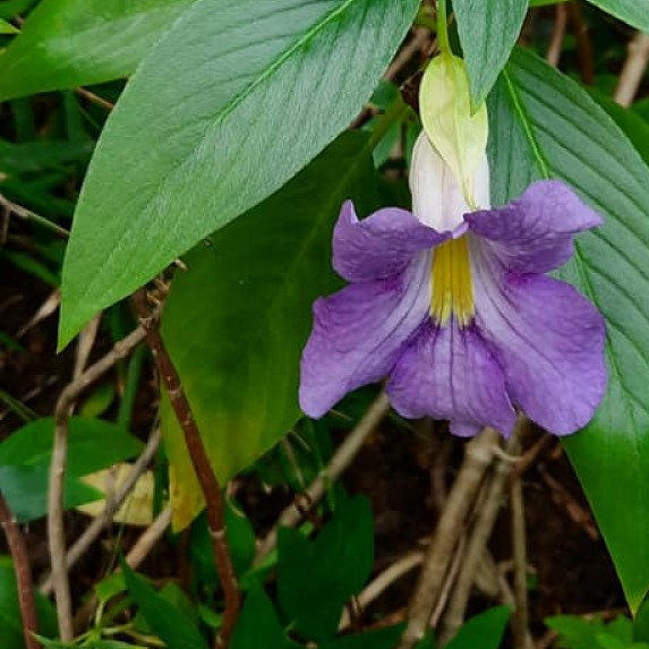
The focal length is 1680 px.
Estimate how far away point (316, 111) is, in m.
0.35
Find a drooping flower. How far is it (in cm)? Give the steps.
Position in the image: (461, 307)
Edge pixels: (319, 299), (603, 321)
Size in the image = sqrt((603 - 319)^2 + (321 - 299)^2) = 285 px
Actual size: about 6.1 cm
Depth = focal length * actual size / size in the image = 1680 * 6.1 / 285 = 36.0 cm
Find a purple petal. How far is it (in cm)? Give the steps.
Position in the image: (544, 346)
Edge pixels: (476, 253), (587, 421)
Size in the image = sqrt((587 - 476)^2 + (421 - 253)^2) = 201 px
Actual size: about 4.3 cm
Depth = focal length * actual size / size in the image = 1680 * 4.3 / 201 = 35.9 cm
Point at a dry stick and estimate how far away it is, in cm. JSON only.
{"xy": [67, 608], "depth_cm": 43.3}
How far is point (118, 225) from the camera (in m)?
0.34
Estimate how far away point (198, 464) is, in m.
0.39
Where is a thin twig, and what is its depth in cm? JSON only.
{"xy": [199, 471], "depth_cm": 39.4}
